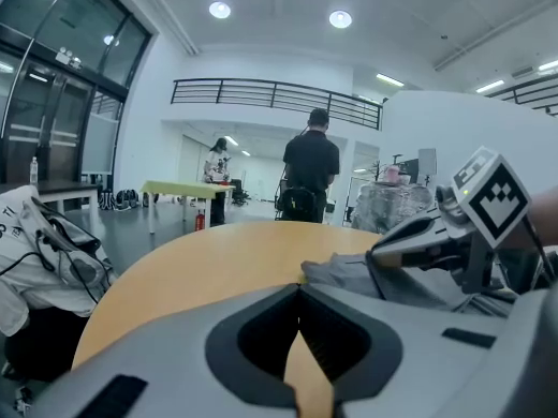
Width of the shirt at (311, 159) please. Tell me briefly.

Around 1.4 ft across.

